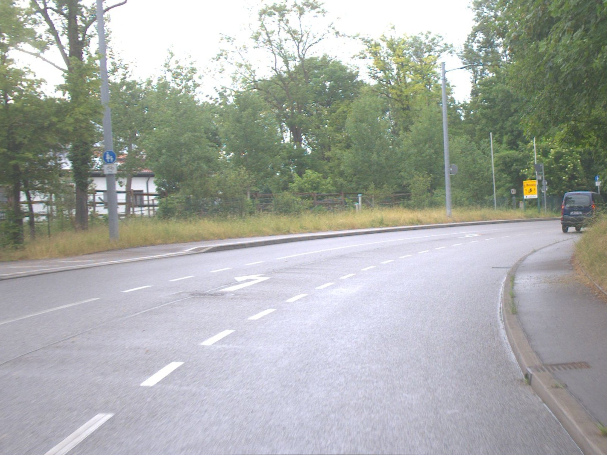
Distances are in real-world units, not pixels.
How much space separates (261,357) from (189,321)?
11.9ft

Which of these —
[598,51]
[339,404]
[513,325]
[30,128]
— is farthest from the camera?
[30,128]

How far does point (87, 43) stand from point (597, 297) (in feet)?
96.4

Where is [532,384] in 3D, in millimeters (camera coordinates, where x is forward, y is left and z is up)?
(11120, -1956, -1334)

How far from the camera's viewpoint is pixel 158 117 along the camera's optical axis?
5200 cm

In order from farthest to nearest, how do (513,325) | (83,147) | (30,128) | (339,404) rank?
(83,147)
(30,128)
(513,325)
(339,404)

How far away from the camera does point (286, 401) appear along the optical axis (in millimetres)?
9986

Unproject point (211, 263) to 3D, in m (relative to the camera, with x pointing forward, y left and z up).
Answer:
(29.83, 2.10, -0.81)

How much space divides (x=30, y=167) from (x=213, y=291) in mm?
17390

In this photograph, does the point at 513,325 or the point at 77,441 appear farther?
the point at 513,325

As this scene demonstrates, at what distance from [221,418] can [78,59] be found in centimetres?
3584

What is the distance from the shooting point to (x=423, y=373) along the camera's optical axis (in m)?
11.9

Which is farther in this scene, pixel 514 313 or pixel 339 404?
pixel 514 313

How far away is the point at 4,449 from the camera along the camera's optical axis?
25.6ft

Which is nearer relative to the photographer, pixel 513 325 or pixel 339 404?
pixel 339 404

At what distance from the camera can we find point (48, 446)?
7.97 m

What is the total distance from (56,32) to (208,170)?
54.8ft

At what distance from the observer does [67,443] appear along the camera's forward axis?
813 cm

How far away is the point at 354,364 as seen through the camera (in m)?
12.2

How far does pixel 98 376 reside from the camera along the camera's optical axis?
11044mm

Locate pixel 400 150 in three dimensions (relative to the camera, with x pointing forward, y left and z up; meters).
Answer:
(79.23, -5.93, 4.65)

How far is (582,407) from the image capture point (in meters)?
9.07

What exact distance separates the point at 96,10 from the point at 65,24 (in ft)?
3.89
